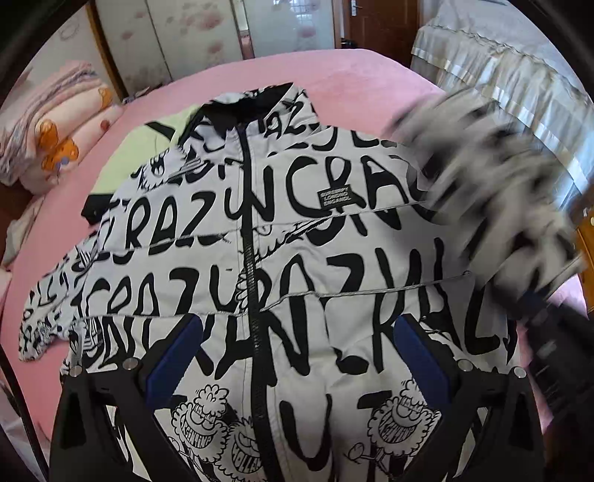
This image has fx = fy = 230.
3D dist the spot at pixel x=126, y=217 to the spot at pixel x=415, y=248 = 40 centimeters.
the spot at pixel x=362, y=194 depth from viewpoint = 28 centimeters.
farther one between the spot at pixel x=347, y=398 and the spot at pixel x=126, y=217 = The spot at pixel x=126, y=217.
